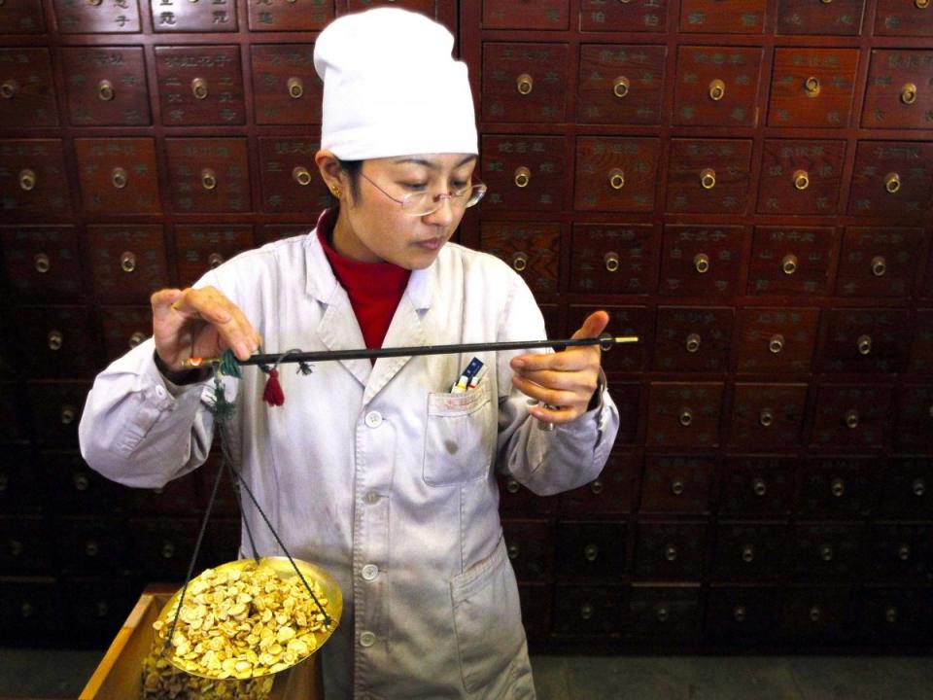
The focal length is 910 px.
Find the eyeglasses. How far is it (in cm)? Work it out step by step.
Location: (434, 200)
Opposite edges: (370, 184), (482, 197)
Apparent size = √((482 - 370)² + (197 - 184)²) = 113 px
Real size ≈ 13.9 cm
Distance = focal length · real size / apparent size = 910 · 13.9 / 113 = 111.9 cm
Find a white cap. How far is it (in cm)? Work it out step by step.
Location: (392, 87)
Opposite edges: (320, 35), (477, 150)
Apparent size = √((477 - 320)² + (150 - 35)²) = 195 px
Real size ≈ 23.9 cm
Distance = focal length · real size / apparent size = 910 · 23.9 / 195 = 111.5 cm
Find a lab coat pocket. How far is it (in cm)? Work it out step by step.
Location: (487, 619)
Opposite edges: (481, 687), (501, 540)
Apparent size = √((501 - 481)² + (687 - 540)²) = 148 px
Real size ≈ 21.3 cm
Distance = focal length · real size / apparent size = 910 · 21.3 / 148 = 131.0 cm
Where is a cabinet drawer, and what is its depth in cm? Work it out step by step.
Location: (621, 84)
Opposite edges: (577, 97), (664, 70)
Apparent size = √((664 - 577)² + (97 - 70)²) = 91 px
Real size ≈ 18.5 cm
Distance = focal length · real size / apparent size = 910 · 18.5 / 91 = 185.0 cm
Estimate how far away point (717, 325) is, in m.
2.02
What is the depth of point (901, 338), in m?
2.04
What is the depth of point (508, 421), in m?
1.30
